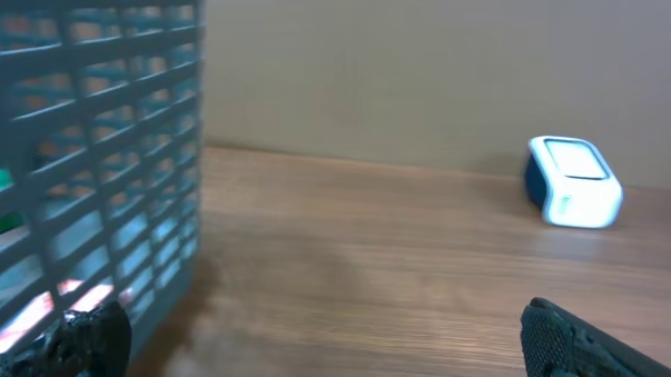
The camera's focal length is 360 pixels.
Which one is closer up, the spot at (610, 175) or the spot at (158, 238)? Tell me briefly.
The spot at (158, 238) is closest.
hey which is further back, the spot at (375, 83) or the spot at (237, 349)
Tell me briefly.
The spot at (375, 83) is the more distant one.
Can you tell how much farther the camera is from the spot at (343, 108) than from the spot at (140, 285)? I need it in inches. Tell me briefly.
Something like 13.8 inches.
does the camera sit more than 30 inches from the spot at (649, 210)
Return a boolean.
false
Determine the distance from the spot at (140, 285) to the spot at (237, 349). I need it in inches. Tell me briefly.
Looks like 3.7 inches.
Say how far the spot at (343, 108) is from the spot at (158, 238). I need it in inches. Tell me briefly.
Just about 15.9 inches.
